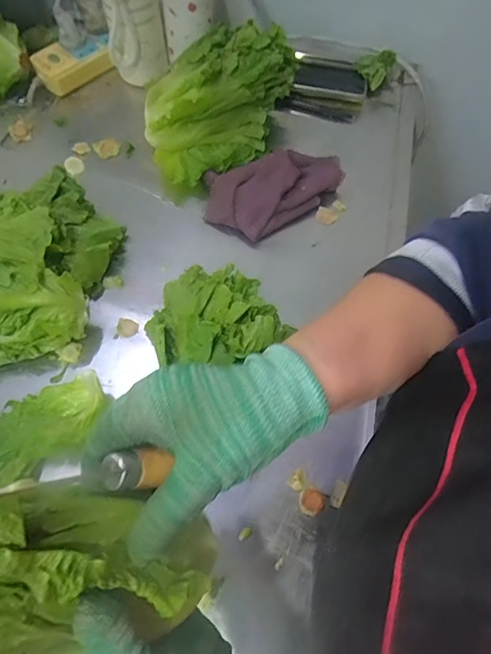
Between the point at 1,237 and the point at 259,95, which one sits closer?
the point at 1,237

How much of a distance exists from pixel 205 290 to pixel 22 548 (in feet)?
1.060

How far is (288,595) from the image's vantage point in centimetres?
40.9

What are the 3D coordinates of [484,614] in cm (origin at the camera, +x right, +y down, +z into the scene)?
(9.6, 11.6, 18.8)

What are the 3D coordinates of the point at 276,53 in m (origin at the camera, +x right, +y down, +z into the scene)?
(0.040, -0.348, 0.594)

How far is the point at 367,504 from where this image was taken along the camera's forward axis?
0.277 metres

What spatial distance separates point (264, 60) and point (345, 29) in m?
0.658

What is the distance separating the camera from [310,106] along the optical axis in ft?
2.269

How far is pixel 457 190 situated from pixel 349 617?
3.094ft

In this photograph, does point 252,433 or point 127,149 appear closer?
point 252,433

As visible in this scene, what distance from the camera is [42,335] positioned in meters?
0.463

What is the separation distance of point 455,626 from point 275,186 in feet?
1.582

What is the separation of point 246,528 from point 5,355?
0.291 metres

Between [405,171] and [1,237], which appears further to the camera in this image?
[405,171]

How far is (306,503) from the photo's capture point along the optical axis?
0.439 metres

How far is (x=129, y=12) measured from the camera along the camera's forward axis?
0.588 m

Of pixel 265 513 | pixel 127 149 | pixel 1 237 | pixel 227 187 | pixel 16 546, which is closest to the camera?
pixel 16 546

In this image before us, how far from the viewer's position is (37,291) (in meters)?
0.441

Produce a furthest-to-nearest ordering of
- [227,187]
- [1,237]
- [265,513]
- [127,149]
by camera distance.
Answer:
[127,149], [227,187], [1,237], [265,513]

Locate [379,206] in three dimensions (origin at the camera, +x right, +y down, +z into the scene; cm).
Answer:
(17.4, -15.6, 60.8)

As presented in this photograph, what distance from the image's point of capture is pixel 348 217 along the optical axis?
596mm

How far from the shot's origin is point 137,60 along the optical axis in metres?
0.648

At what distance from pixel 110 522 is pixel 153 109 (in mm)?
537
